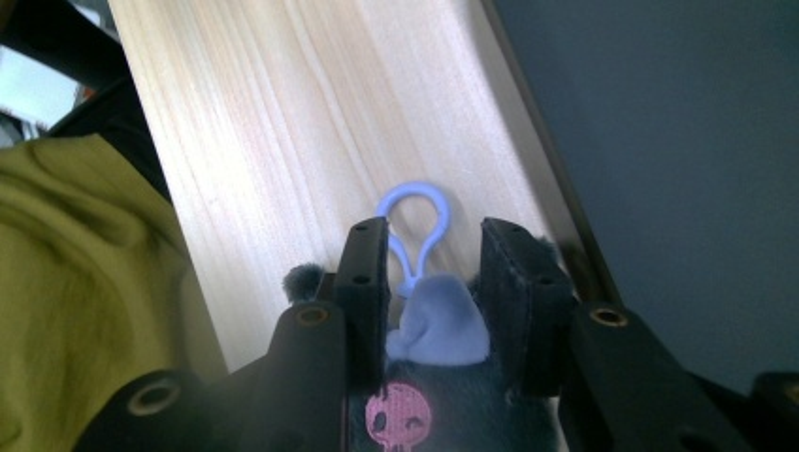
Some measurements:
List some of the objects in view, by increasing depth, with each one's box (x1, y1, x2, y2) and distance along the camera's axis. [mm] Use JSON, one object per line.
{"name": "dark gray panel", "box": [496, 0, 799, 392], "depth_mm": 131}
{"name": "olive green cloth", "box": [0, 136, 224, 452], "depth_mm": 244}

